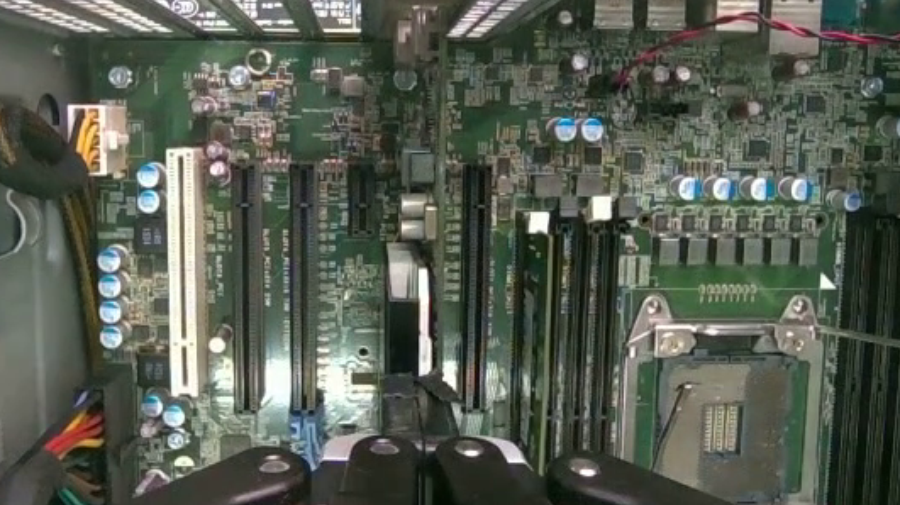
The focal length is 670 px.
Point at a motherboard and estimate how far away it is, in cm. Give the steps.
Pixel: (612, 260)
Edge pixels: (100, 225), (845, 285)
Size in pixels = √((845 − 100)² + (285 − 225)²) = 747 px
Physical size ≈ 27.5 cm
Distance = focal length × physical size ÷ size in pixels = 670 × 27.5 ÷ 747 = 24.7 cm
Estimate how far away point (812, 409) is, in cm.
25.0
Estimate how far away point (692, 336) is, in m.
0.246
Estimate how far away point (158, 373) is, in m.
0.239
